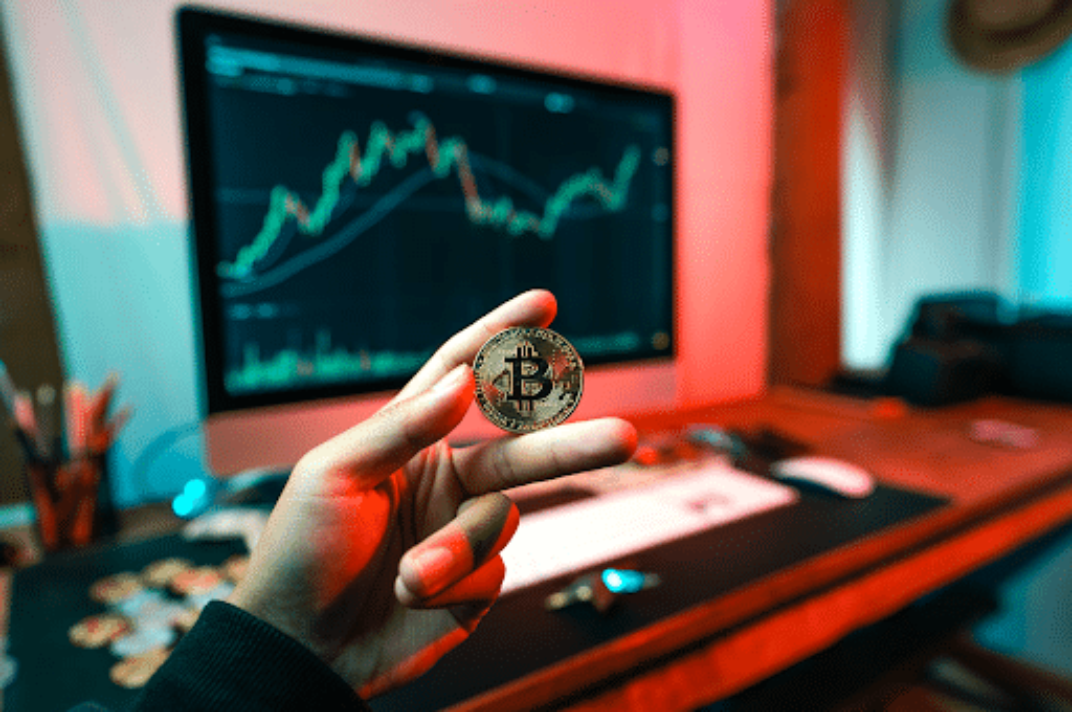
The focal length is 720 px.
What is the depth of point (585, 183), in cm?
77.6
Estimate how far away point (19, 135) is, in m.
0.658
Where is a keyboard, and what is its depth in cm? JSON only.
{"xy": [633, 516], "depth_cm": 58.2}
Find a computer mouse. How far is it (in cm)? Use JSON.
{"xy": [825, 474], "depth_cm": 63.9}
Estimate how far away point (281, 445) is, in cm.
65.9
